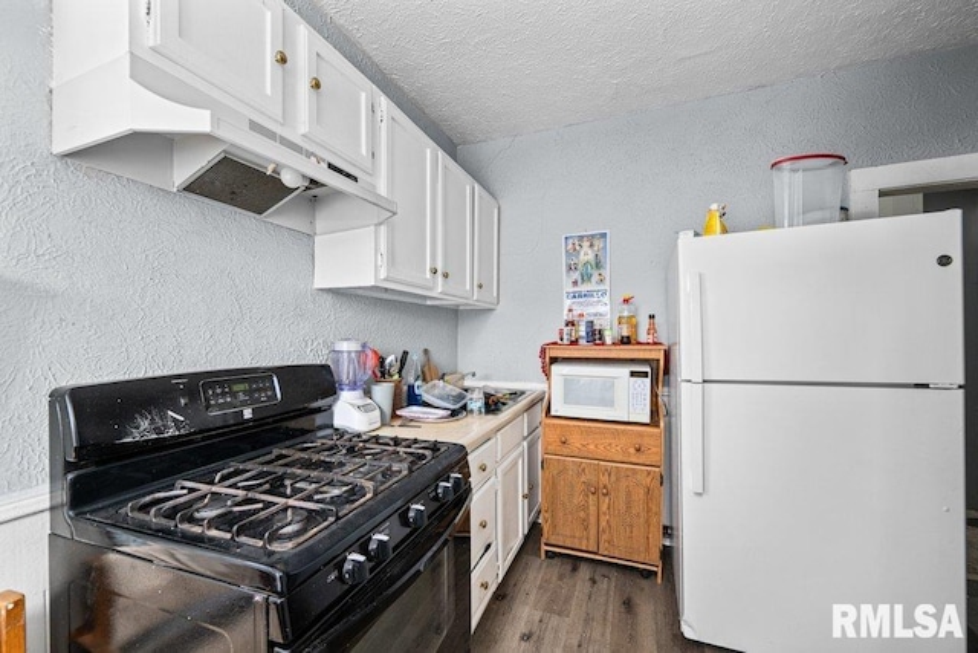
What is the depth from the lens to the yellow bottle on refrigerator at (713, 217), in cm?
178.5
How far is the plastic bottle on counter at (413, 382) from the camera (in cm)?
220.5
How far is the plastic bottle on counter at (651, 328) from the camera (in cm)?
235.7
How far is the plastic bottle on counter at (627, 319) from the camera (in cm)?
240.1
